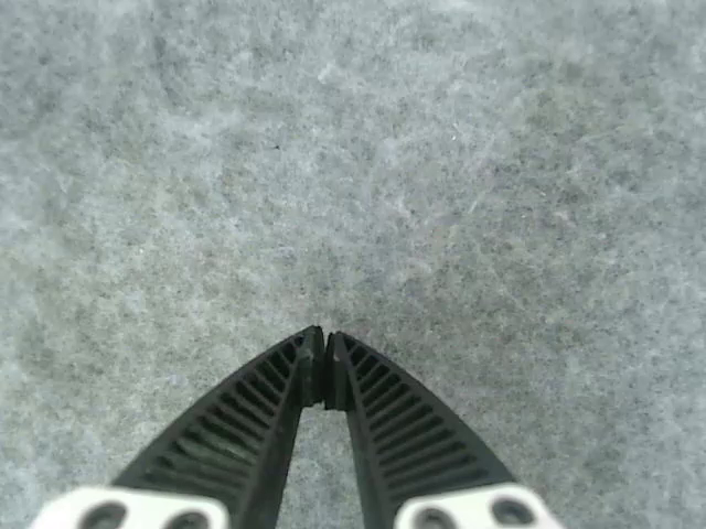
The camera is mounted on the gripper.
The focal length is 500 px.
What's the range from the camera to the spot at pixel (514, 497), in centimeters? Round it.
8 centimeters.
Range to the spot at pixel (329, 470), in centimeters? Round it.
17 centimeters.
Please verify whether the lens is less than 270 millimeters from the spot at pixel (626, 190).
Yes.
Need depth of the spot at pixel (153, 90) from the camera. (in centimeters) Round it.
18 centimeters.
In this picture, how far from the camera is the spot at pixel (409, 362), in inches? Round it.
7 inches.
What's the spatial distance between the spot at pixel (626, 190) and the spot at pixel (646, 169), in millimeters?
10 millimeters.
